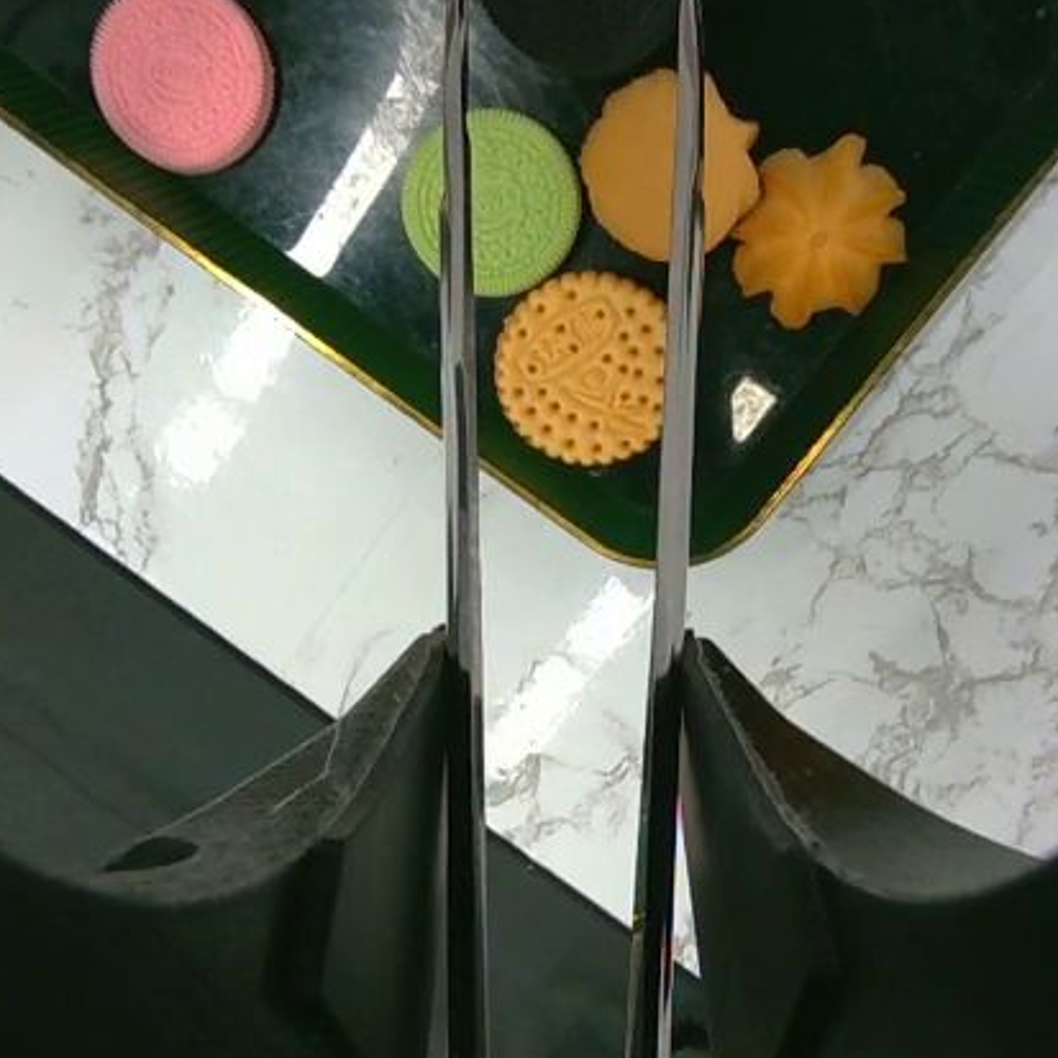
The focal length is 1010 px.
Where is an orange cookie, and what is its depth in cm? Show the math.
Pixel: (585, 339)
Edge pixels: (580, 272), (580, 464)
Size in pixels = 464 - 272 = 192 px
True size ≈ 4.7 cm
Depth = focal length * true size / size in pixels = 1010 * 4.7 / 192 = 24.7 cm
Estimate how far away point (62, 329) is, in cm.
27.4
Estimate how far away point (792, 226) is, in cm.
23.7
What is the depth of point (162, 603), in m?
0.29
